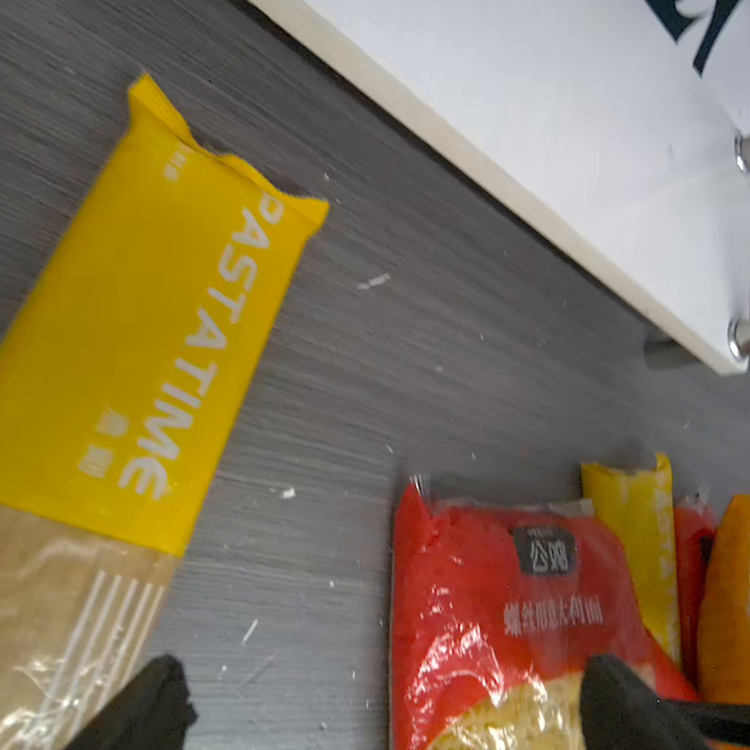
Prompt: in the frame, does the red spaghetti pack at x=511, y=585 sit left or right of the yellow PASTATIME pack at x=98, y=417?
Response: right

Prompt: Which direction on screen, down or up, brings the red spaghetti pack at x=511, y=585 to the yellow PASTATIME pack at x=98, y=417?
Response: up

